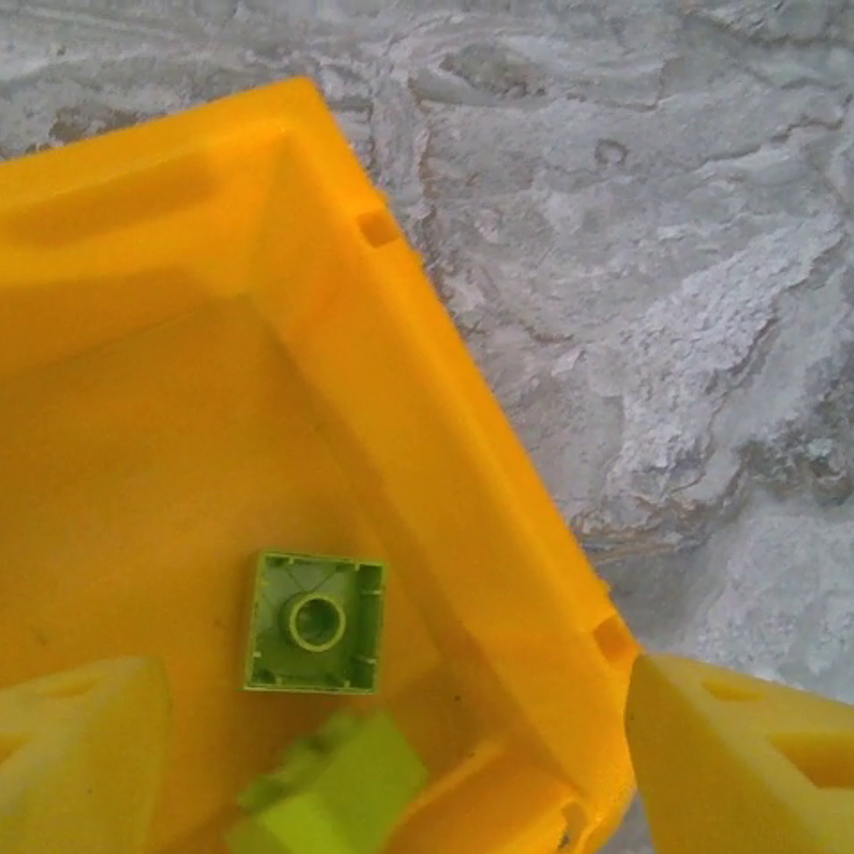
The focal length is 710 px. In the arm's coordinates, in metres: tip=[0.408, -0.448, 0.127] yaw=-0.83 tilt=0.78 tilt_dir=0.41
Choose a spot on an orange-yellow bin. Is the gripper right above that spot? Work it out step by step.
Orange-yellow bin: at (469, 486)
Going straight down, the gripper lands at: (298, 668)
Error right in the image: about 0.025 m
Error up in the image: about 0.036 m
Image right, in the arm's axes = (cos(yaw), sin(yaw)) = (cos(-0.83), sin(-0.83)) = (0.675, -0.738)
Image up, in the arm's axes = (-sin(yaw), cos(yaw)) = (0.738, 0.675)
Move = error right * image right + error up * image up = 0.025 * (0.675, -0.738) + 0.036 * (0.738, 0.675) = (0.043, 0.006) m
Target = tip + move = (0.408, -0.448) + (0.043, 0.006) = (0.451, -0.442) m
Length of the move = sqrt(0.043^2 + 0.006^2) = 0.043 m
Lined up (within 0.02 m)? 0.043 >= 0.02, so no
